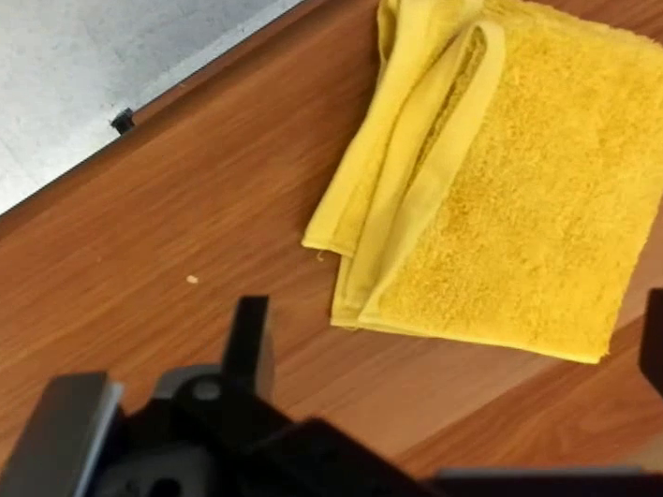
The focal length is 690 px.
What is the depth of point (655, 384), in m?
0.158
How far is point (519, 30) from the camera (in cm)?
33.3
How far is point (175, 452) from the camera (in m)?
0.110
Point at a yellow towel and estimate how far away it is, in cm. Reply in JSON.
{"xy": [538, 191], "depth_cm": 37.3}
